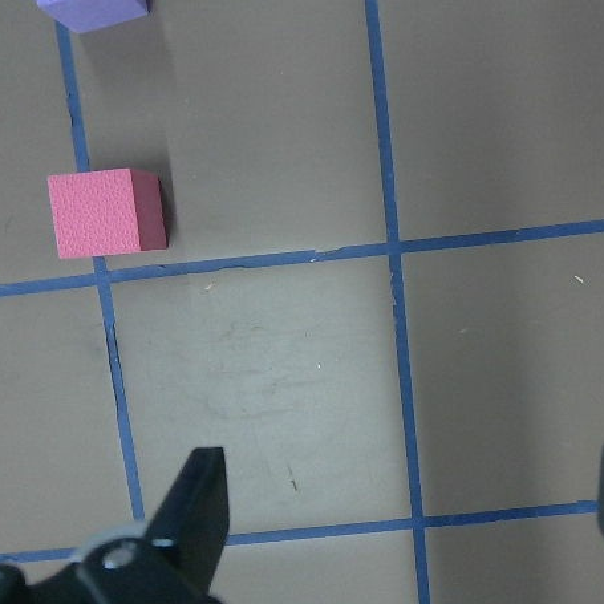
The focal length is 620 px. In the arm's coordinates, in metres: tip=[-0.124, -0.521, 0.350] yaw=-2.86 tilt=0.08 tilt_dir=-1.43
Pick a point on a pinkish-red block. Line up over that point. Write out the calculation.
Pinkish-red block: pixel (108, 211)
Where the gripper would land: (387, 299)
Gap right in the picture ≈ -0.198 m
Gap up in the picture ≈ 0.073 m
Picture right, in the arm's axes = (cos(yaw), sin(yaw)) = (cos(-2.86), sin(-2.86)) = (-0.961, -0.278)
Picture up, in the arm's axes = (-sin(yaw), cos(yaw)) = (0.278, -0.961)
Move = gap right × picture right + gap up × picture up = -0.198 × (-0.961, -0.278) + 0.073 × (0.278, -0.961) = (0.211, -0.015) m
New position = tip + move = (-0.124, -0.521) + (0.211, -0.015) = (0.087, -0.536) m
Distance to move = √(0.211² + (-0.015)²) = 0.212 m
Lined up before the move (within 0.02 m)? 0.212 ≥ 0.02, so no
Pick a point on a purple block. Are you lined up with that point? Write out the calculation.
Purple block: pixel (84, 9)
Where the gripper would land: (387, 299)
Gap right in the picture ≈ -0.214 m
Gap up in the picture ≈ 0.216 m
Picture right, in the arm's axes = (cos(yaw), sin(yaw)) = (cos(-2.86), sin(-2.86)) = (-0.961, -0.278)
Picture up, in the arm's axes = (-sin(yaw), cos(yaw)) = (0.278, -0.961)
Move = gap right × picture right + gap up × picture up = -0.214 × (-0.961, -0.278) + 0.216 × (0.278, -0.961) = (0.266, -0.148) m
New position = tip + move = (-0.124, -0.521) + (0.266, -0.148) = (0.142, -0.669) m
Distance to move = √(0.266² + (-0.148)²) = 0.304 m
Lined up (within 0.02 m)? 0.304 ≥ 0.02, so no
